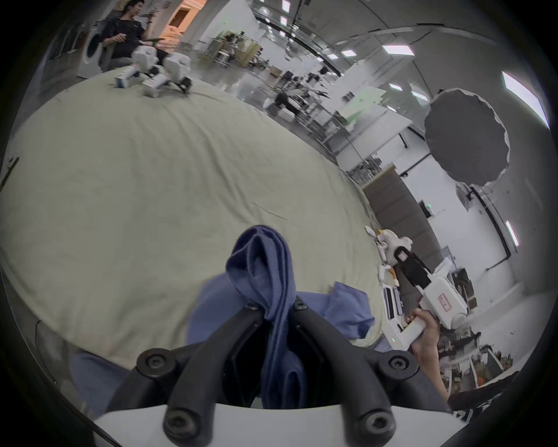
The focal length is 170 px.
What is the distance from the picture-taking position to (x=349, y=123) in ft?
10.131

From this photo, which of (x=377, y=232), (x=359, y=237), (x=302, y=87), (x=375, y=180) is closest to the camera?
(x=359, y=237)

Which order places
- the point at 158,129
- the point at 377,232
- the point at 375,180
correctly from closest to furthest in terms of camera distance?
the point at 158,129, the point at 377,232, the point at 375,180

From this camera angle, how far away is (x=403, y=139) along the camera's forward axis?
609.7 cm

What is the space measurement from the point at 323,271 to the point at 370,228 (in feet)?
1.976

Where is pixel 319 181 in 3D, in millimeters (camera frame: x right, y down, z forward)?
(191, -204, 759)

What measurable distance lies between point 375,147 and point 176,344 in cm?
324.3

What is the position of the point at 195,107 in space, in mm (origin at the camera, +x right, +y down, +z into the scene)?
(-308, -425, 453)

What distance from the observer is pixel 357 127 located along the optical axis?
3.116m

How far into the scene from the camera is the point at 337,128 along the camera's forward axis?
11.549 ft

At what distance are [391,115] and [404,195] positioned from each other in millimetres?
2667

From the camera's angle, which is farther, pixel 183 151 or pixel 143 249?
pixel 183 151

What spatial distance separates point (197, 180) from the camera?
316mm

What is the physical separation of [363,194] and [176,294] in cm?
139.7

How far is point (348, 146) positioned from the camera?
10.443ft

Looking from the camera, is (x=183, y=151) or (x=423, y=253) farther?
(x=423, y=253)

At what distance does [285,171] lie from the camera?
0.586 metres

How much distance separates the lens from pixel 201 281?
227 mm

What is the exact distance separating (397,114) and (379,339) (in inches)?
139.92

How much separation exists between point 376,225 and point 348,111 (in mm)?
3573

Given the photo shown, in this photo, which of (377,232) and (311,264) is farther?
(377,232)

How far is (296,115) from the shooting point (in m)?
3.267

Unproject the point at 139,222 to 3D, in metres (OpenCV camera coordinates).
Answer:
(-0.221, -0.002, 0.199)
